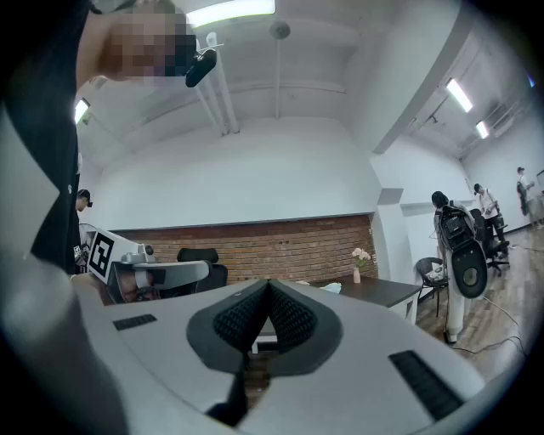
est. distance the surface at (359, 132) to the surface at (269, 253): 196.8 centimetres
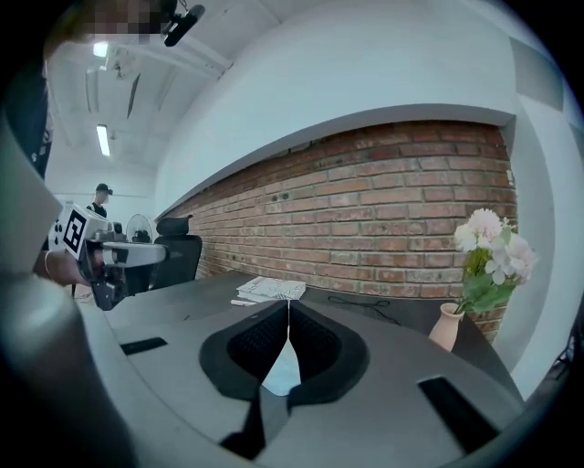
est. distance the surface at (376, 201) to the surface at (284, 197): 42.4 centimetres
